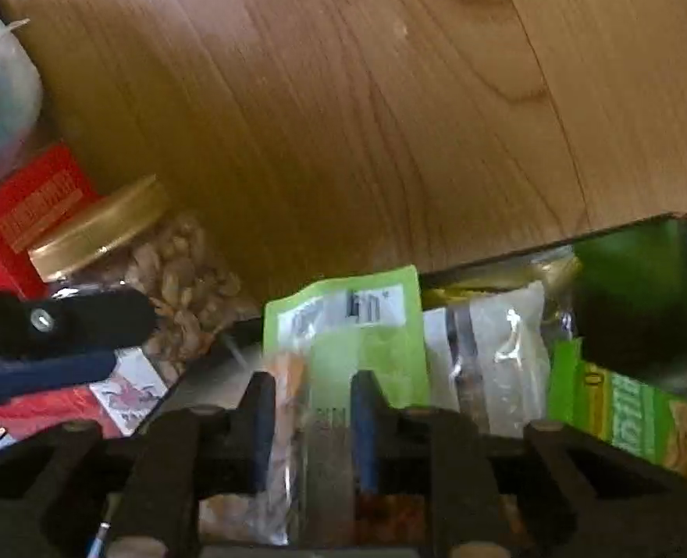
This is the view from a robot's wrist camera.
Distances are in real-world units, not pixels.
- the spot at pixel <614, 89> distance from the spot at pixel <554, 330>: 15 cm.
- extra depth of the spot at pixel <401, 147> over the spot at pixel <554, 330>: 14 cm.
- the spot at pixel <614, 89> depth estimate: 26 cm.
